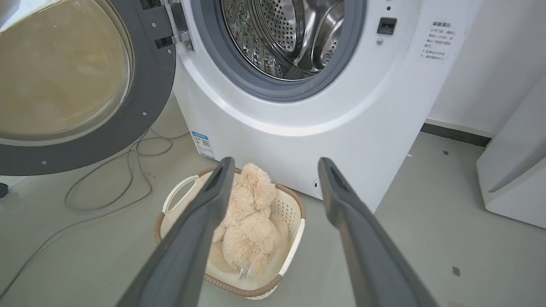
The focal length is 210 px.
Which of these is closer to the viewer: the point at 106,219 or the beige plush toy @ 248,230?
The beige plush toy @ 248,230

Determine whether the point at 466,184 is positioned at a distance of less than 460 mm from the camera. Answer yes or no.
No

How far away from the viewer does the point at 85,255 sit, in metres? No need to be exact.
0.55 m

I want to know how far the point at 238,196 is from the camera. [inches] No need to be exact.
19 in

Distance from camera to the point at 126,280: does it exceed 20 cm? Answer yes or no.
Yes

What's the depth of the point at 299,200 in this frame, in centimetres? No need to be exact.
47 cm

